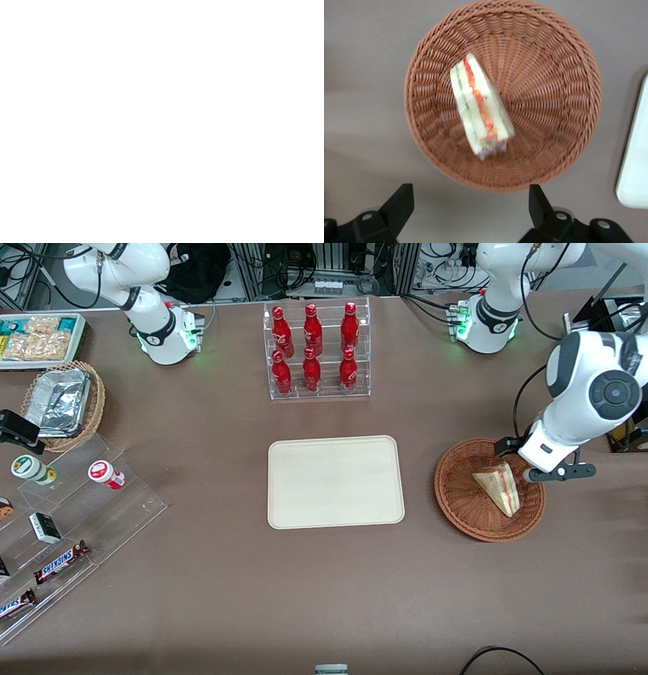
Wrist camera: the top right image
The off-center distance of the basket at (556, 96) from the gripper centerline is 12.7 cm right.
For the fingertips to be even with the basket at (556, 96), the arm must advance 17.3 cm.
